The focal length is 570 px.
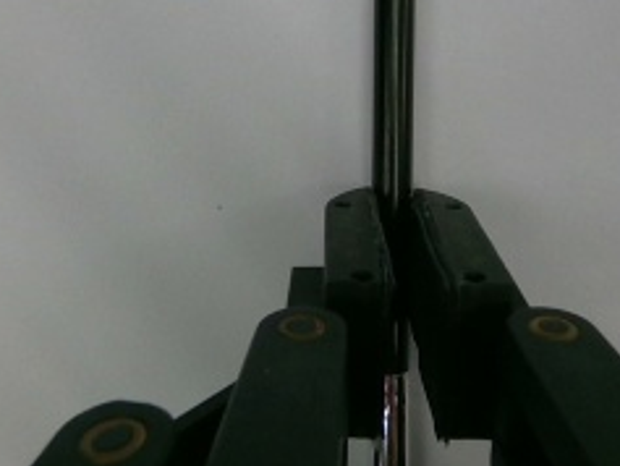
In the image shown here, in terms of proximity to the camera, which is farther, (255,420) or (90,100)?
(90,100)

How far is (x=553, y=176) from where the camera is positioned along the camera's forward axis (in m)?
0.11

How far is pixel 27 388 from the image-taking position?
4.73 inches

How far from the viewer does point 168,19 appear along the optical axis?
0.353 ft

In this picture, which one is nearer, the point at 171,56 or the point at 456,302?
the point at 456,302

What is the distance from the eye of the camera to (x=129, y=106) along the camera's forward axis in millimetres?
111

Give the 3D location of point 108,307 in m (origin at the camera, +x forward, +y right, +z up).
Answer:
(0.116, -0.040, -0.015)

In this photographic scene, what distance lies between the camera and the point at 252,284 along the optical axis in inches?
4.46

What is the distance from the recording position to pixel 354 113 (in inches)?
4.21

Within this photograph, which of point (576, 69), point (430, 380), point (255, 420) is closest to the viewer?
point (255, 420)

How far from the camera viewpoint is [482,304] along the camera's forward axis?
71 mm

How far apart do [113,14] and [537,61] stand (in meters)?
0.08

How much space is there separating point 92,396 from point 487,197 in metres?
0.09

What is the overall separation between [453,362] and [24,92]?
9.4cm

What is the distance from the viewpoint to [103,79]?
0.362 feet

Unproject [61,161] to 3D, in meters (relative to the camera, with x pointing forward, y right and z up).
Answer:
(0.113, -0.048, 0.014)

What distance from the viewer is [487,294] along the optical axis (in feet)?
0.23

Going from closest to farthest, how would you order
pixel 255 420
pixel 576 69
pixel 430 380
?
pixel 255 420
pixel 430 380
pixel 576 69

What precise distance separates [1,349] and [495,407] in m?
0.10

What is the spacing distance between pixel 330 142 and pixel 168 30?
38 millimetres

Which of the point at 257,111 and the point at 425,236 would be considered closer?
the point at 425,236

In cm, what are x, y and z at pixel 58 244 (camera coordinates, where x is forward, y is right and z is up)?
(11.5, -4.9, -0.2)
